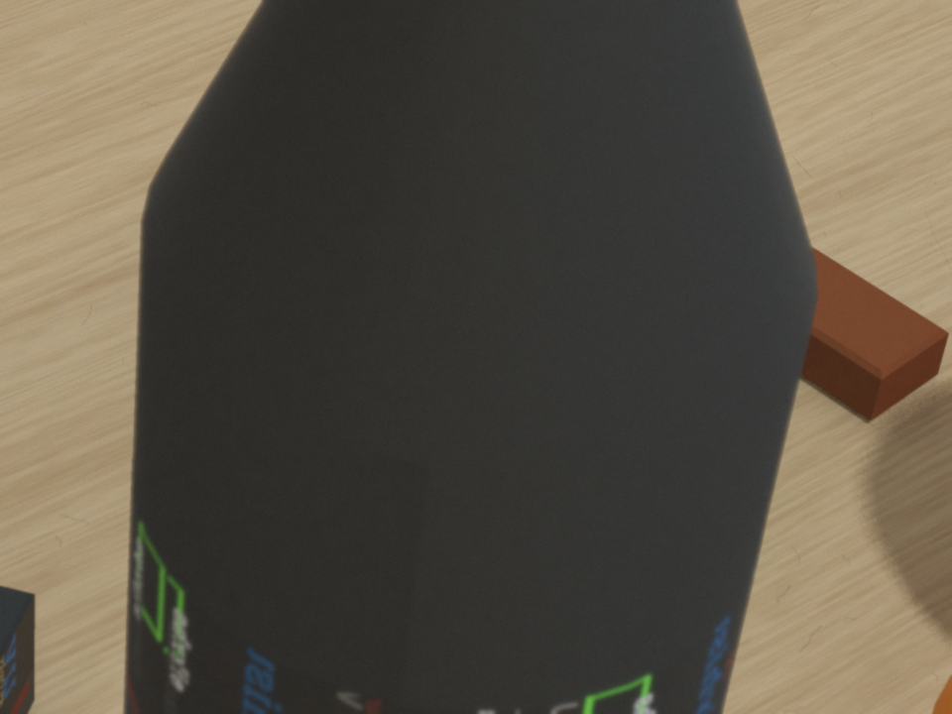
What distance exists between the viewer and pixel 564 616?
30.4 cm

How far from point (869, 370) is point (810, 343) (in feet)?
0.05

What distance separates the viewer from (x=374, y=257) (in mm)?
284

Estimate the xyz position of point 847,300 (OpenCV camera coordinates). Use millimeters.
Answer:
(78, -12, 597)

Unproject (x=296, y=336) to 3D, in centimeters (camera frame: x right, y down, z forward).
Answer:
(-1.8, -0.2, 28.9)

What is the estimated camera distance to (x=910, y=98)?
0.68m

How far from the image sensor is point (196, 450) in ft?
1.00

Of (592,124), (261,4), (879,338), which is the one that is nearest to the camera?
(592,124)

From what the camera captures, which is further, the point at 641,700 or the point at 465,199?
the point at 641,700

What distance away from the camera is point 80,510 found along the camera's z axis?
0.55 meters

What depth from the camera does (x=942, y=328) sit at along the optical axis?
1.945 feet

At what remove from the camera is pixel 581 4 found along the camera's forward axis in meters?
0.28

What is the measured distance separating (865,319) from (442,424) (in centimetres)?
31.7

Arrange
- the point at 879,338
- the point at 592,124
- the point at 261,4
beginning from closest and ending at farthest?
the point at 592,124
the point at 261,4
the point at 879,338

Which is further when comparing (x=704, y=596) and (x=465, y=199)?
(x=704, y=596)

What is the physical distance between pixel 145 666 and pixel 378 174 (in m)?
0.09

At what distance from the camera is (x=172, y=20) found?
0.68 m

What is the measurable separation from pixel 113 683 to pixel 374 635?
21.5cm

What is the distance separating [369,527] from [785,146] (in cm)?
38.1

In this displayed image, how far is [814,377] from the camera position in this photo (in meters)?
0.59

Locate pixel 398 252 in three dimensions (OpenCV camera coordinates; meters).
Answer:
(-0.008, -0.010, 0.283)

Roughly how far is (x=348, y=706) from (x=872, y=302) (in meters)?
0.30

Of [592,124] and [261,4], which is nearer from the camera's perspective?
[592,124]
